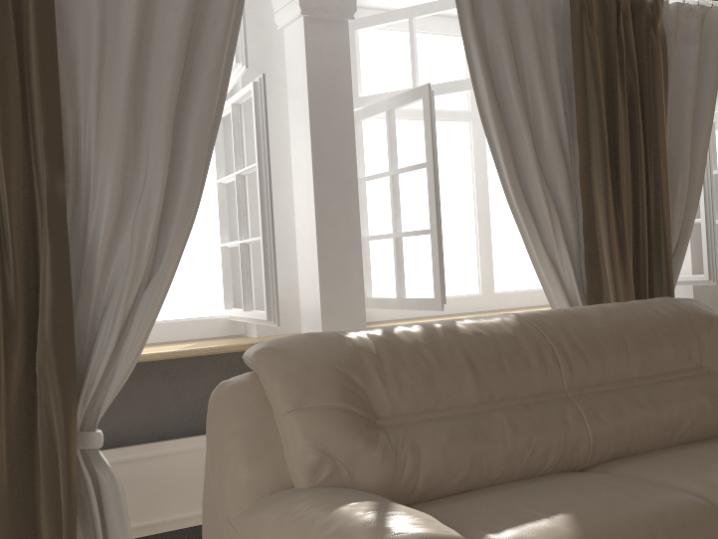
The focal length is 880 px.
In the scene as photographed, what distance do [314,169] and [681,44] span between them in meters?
1.85

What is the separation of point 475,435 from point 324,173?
1.49 m

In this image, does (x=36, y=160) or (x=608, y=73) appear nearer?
(x=36, y=160)

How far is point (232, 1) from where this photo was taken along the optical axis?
297cm

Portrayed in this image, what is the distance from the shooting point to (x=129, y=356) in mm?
2795

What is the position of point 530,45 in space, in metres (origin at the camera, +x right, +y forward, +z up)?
(0.70, 3.57, 0.91)

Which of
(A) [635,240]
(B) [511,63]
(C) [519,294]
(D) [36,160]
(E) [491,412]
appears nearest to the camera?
(E) [491,412]

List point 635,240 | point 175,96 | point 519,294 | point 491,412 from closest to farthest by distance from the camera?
point 491,412
point 175,96
point 635,240
point 519,294

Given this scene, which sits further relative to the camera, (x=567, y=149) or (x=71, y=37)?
(x=567, y=149)

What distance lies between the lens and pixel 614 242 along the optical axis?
3.56 metres

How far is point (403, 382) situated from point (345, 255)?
1234 mm

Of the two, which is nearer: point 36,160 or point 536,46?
point 36,160

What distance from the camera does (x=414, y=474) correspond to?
227cm

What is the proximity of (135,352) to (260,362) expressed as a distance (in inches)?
23.9

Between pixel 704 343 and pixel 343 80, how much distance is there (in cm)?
172

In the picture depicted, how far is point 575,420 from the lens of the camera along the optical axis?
2541 millimetres

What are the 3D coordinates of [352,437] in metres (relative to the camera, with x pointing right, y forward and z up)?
(-0.02, 2.22, -0.42)

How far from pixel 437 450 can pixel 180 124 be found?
1.40 meters

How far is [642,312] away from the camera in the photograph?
117 inches

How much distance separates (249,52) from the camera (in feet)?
12.4

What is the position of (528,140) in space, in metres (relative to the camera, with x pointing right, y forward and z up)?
(0.68, 3.53, 0.52)

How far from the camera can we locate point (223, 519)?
224 centimetres

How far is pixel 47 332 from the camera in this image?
2634 mm
